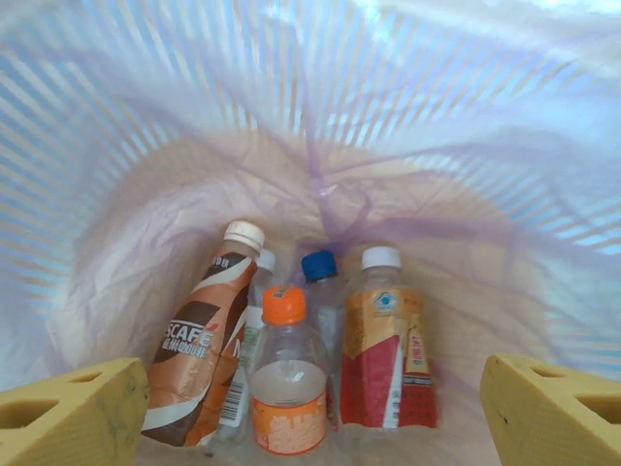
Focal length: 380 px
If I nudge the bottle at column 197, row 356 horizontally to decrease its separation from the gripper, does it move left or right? right
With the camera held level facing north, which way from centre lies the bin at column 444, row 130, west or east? east
